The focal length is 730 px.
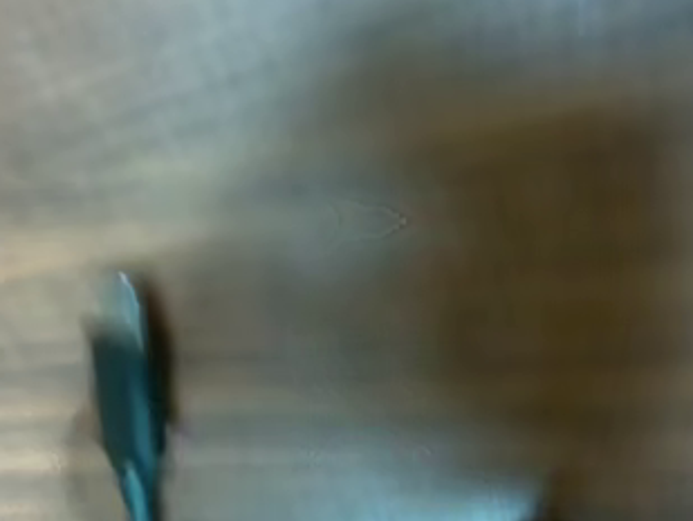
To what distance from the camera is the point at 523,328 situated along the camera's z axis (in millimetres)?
98

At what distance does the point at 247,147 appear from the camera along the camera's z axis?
98mm

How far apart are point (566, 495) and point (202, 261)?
6.0cm

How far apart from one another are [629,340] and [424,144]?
0.036m

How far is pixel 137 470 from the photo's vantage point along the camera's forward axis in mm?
111

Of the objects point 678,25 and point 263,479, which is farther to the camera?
point 263,479

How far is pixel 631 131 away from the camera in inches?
3.58

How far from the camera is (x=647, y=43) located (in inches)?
3.49

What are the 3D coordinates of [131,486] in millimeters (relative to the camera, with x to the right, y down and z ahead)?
(-35, 36, 112)

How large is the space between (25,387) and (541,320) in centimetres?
7.9

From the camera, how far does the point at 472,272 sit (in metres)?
0.098

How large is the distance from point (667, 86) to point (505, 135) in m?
0.019

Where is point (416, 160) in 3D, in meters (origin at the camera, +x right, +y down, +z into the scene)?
(0.009, -0.013, 0.095)

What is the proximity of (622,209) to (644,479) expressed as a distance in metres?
0.037

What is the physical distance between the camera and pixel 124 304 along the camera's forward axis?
10.6cm

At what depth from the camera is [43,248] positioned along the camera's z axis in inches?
4.16

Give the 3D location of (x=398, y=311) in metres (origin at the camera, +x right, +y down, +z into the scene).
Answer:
(0.007, 0.007, 0.100)

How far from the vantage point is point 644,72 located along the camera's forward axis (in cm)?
9.0

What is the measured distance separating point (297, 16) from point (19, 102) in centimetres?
4.2
